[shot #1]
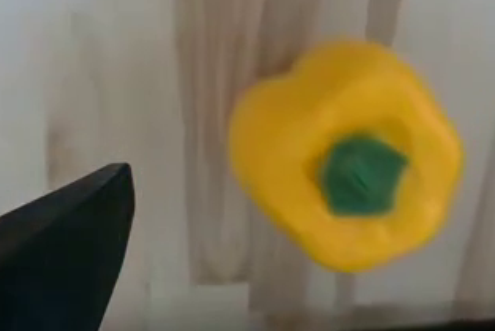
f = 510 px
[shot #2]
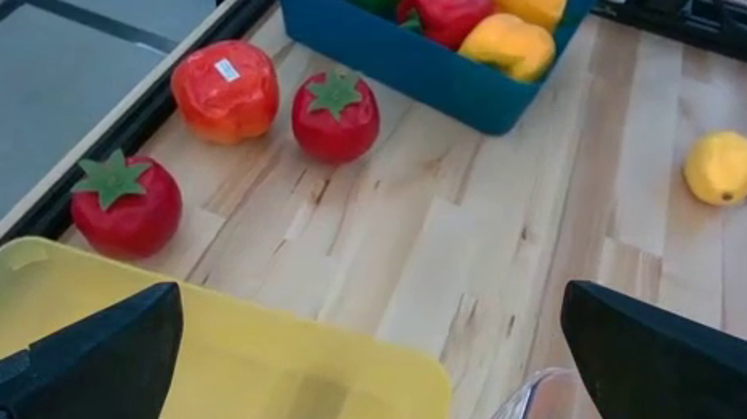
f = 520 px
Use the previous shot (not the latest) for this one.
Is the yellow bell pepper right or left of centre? Right.
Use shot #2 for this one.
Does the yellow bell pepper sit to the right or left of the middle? Right.
